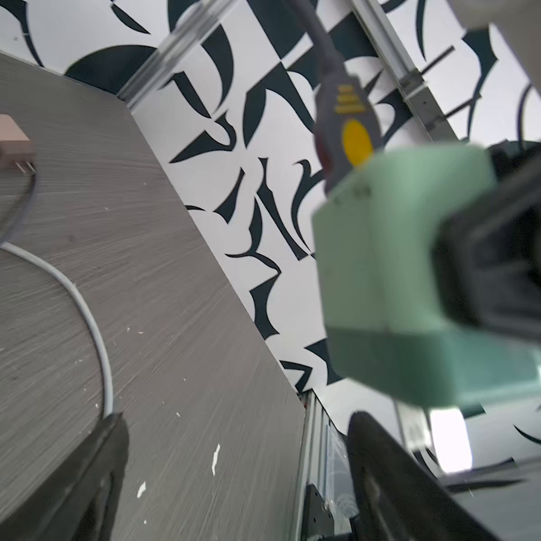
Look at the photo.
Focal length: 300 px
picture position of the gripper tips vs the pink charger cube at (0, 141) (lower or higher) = lower
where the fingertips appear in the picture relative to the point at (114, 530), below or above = above
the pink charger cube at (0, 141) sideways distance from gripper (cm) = 22.7 to the left
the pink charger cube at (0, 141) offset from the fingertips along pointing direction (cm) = 25.1
